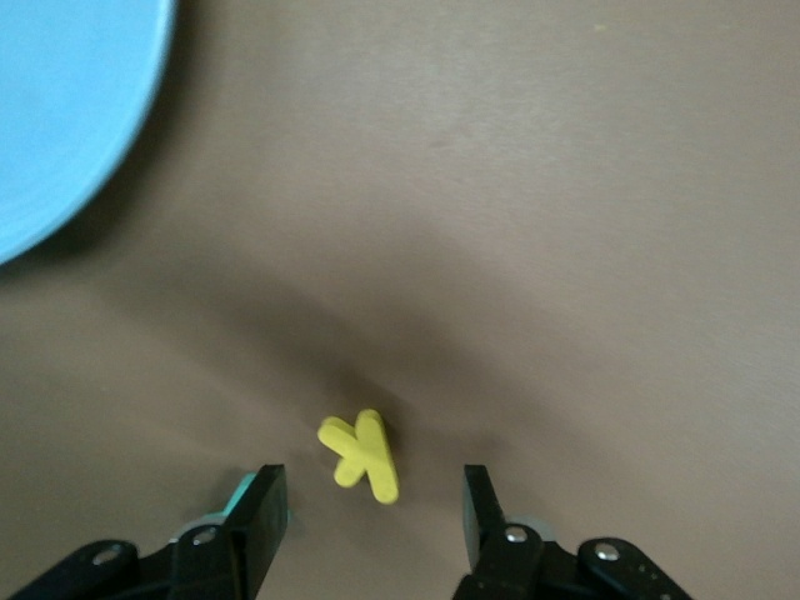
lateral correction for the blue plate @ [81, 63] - left
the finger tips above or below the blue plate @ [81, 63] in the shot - below
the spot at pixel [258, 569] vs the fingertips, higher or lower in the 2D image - lower
